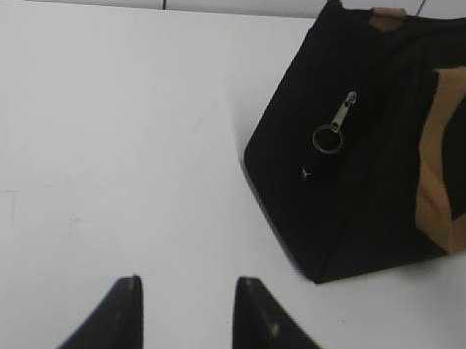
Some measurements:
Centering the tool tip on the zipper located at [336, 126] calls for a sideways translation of 10.3 cm to the right.
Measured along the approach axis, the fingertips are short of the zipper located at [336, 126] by 22.7 cm.
